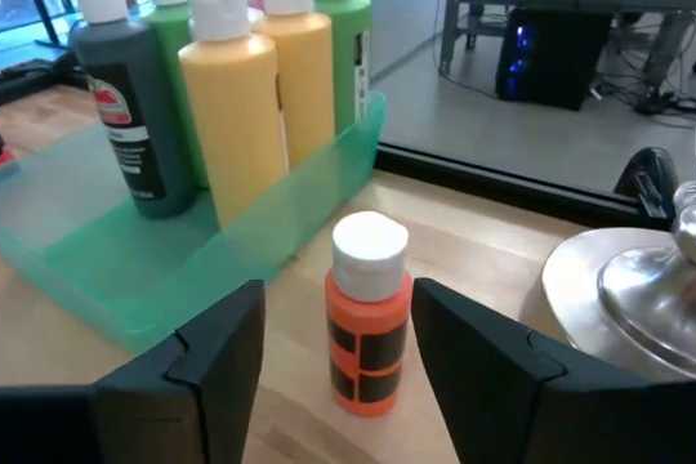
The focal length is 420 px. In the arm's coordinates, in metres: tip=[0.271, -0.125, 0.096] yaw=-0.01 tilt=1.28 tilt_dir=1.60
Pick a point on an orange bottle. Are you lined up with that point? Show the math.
Orange bottle: at (369, 337)
Spot straight below the gripper: below the image
Error right in the image ≈ 0.007 m
Error up in the image ≈ 0.025 m
Image right, in the arm's axes = (cos(yaw), sin(yaw)) = (cos(-0.01), sin(-0.01)) = (1.000, -0.010)
Image up, in the arm's axes = (-sin(yaw), cos(yaw)) = (0.010, 1.000)
Move = error right × image right + error up × image up = 0.007 × (1.000, -0.010) + 0.025 × (0.010, 1.000) = (0.007, 0.025) m
New position = tip + move = (0.271, -0.125) + (0.007, 0.025) = (0.278, -0.100) m
Length of the move = √(0.007² + 0.025²) = 0.026 m
Lined up (within 0.02 m)? 0.026 ≥ 0.02, so no
